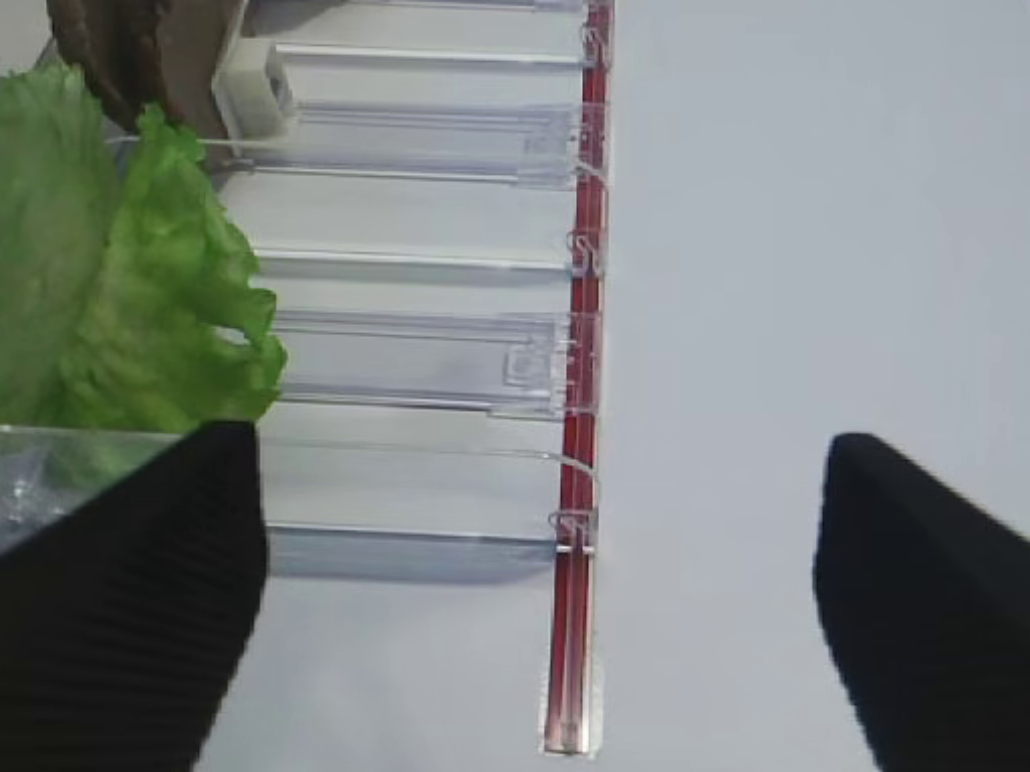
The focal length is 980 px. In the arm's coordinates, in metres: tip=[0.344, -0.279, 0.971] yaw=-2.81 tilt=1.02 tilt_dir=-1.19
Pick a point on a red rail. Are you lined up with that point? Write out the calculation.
Red rail: at (581, 428)
Going straight down, the gripper lands at: (593, 756)
Error right in the image ≈ -0.002 m
Error up in the image ≈ 0.094 m
Image right, in the arm's axes = (cos(yaw), sin(yaw)) = (cos(-2.81), sin(-2.81)) = (-0.946, -0.326)
Image up, in the arm's axes = (-sin(yaw), cos(yaw)) = (0.326, -0.946)
Move = error right × image right + error up × image up = -0.002 × (-0.946, -0.326) + 0.094 × (0.326, -0.946) = (0.033, -0.088) m
New position = tip + move = (0.344, -0.279) + (0.033, -0.088) = (0.377, -0.367) m
Distance to move = √(0.033² + (-0.088)²) = 0.094 m
Lined up (within 0.02 m)? 0.094 ≥ 0.02, so no
